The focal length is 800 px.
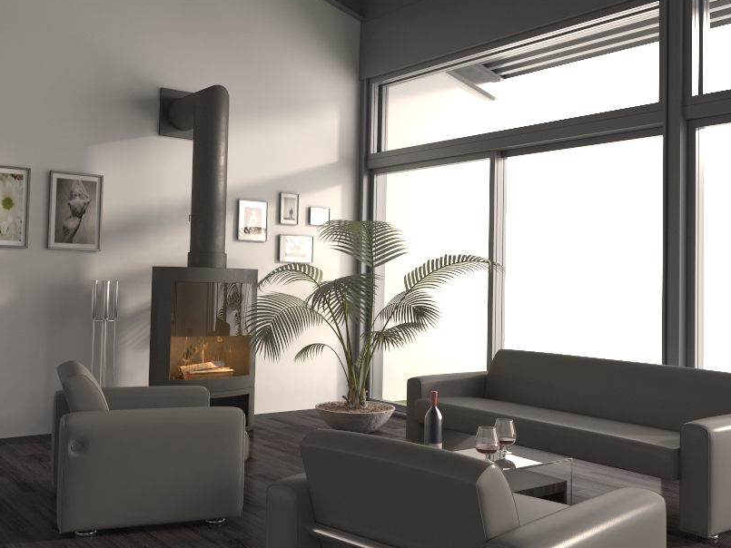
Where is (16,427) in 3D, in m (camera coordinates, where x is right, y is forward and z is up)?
(-2.49, 5.71, -1.10)

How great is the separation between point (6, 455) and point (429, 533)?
3848 mm

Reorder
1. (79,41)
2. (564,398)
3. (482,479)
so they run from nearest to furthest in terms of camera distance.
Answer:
(482,479) → (564,398) → (79,41)

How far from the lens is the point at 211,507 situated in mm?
3776

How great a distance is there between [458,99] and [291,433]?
4.11 meters

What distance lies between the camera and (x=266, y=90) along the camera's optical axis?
22.9ft

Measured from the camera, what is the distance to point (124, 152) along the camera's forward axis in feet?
20.3

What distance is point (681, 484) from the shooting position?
3.84m

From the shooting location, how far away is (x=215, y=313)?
231 inches

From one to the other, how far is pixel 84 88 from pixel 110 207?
3.00 ft

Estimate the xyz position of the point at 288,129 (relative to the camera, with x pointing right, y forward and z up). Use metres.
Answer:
(-0.69, 7.11, 1.29)

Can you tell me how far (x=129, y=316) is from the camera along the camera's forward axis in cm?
622

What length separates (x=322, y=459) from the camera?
2388mm

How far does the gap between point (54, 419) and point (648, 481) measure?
3.45m

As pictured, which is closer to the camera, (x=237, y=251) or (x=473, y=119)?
(x=237, y=251)

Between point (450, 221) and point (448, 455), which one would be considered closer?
point (448, 455)

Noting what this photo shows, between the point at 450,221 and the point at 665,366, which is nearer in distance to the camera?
the point at 665,366

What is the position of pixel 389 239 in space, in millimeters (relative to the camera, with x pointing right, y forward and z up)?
(184, 6316, 268)

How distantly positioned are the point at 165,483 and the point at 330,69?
4713 millimetres

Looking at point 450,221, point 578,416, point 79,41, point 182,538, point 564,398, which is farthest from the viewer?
point 450,221

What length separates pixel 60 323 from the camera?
589cm

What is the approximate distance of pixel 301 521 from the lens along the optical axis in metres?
2.46

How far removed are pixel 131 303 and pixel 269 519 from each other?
4.05 metres
